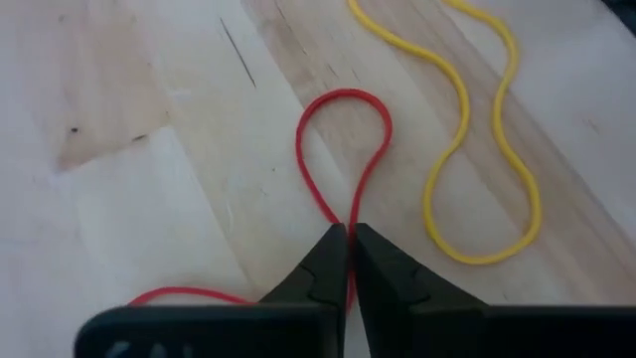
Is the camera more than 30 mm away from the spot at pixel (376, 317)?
yes

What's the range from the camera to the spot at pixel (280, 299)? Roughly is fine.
60 mm

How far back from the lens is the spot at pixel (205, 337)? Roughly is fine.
35 mm

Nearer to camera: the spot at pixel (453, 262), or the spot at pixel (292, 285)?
the spot at pixel (292, 285)

